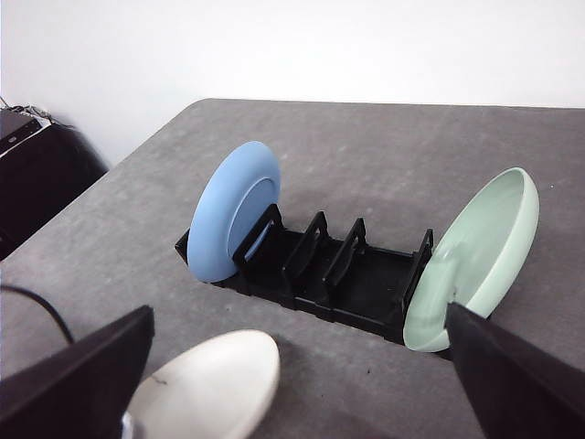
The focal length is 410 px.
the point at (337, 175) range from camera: 71.2 centimetres
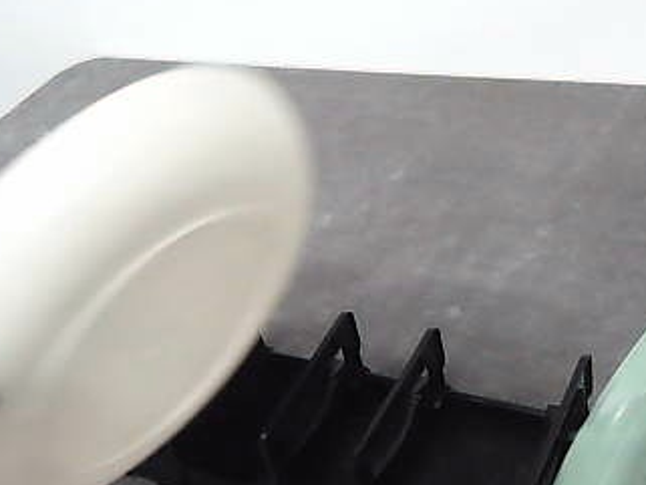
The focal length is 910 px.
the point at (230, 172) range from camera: 33.9 centimetres
